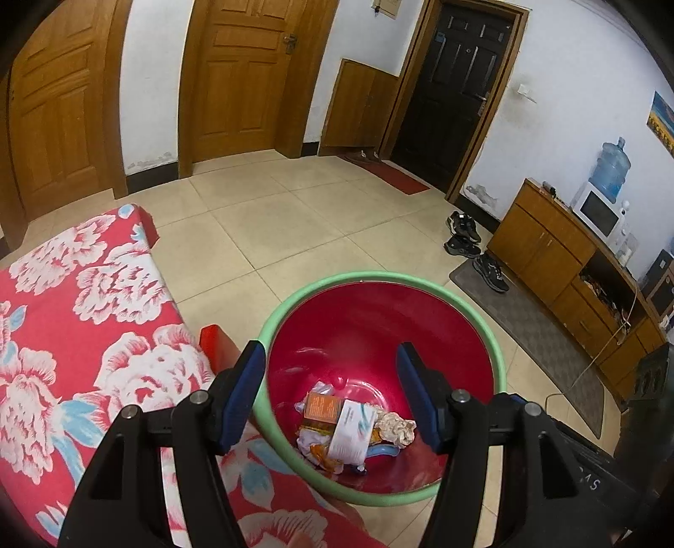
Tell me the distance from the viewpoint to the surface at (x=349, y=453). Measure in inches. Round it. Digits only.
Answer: 11
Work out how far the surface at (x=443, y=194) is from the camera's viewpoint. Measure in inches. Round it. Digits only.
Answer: 85
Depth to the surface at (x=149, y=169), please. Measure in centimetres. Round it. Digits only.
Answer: 116
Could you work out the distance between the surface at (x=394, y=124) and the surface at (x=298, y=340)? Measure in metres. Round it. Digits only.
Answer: 2.53
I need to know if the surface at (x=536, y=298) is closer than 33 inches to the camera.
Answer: no
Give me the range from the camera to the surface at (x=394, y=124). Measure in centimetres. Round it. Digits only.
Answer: 217
